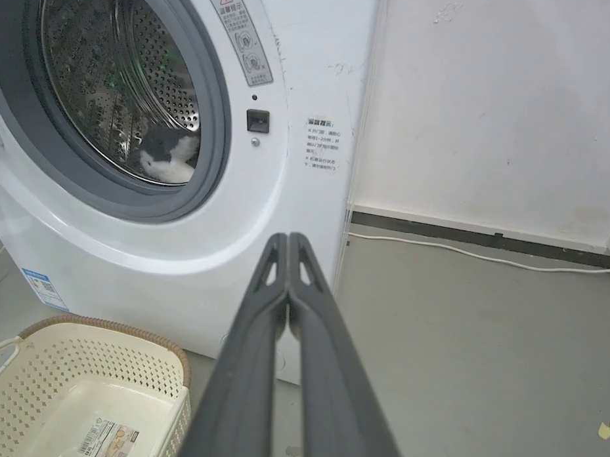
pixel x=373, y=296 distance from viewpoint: 772 millimetres
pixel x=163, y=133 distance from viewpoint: 518 millimetres
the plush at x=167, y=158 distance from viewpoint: 540 millimetres
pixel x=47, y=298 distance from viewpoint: 625 millimetres
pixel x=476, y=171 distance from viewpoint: 810 millimetres
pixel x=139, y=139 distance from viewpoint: 521 millimetres
